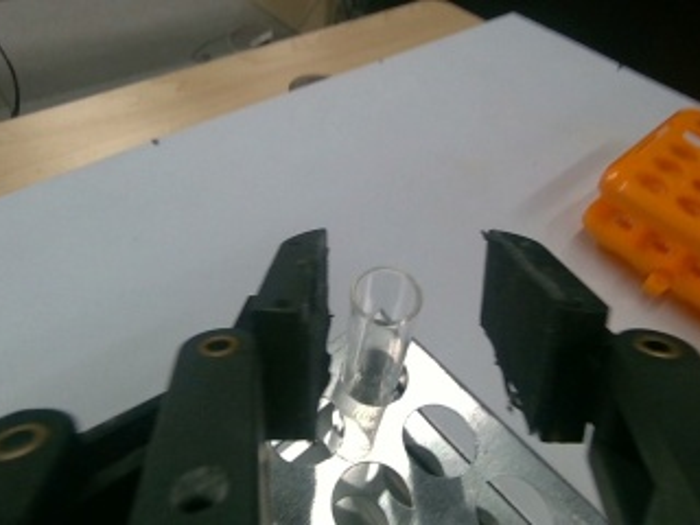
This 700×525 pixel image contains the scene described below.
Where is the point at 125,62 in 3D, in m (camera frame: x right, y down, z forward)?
(-0.749, -0.670, 1.593)

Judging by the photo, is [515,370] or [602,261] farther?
[602,261]

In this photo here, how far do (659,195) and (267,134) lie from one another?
231 mm

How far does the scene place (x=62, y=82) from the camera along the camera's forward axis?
58.43 inches

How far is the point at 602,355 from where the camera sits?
2.99 inches

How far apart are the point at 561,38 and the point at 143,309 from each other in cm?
45.4

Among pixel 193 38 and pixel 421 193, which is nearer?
pixel 421 193

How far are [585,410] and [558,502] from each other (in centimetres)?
4.6

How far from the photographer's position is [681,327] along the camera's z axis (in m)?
0.244

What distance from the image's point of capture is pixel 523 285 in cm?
8.8

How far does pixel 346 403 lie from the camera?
117 millimetres

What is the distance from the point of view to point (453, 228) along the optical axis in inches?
10.84

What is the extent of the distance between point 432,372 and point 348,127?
235mm

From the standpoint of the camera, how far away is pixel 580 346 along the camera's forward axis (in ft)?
0.252

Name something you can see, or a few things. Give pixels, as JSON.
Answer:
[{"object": "glass tube", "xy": [379, 329]}]

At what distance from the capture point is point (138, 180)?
27.5 centimetres

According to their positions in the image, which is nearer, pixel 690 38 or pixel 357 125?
pixel 357 125

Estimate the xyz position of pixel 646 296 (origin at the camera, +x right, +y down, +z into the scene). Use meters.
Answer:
(0.162, 0.018, 0.255)
